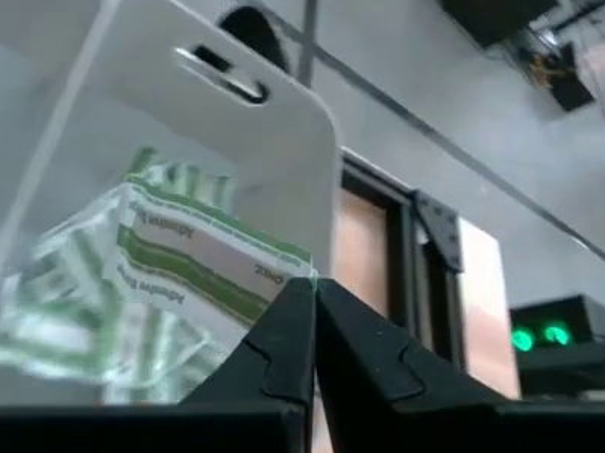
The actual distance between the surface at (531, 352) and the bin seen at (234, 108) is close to 139cm.
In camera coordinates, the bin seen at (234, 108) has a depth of 28cm.
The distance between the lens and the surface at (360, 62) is 201cm.
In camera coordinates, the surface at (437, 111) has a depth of 229cm.
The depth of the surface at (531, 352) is 142cm.
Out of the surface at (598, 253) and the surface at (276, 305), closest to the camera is the surface at (276, 305).
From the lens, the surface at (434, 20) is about 264cm away.
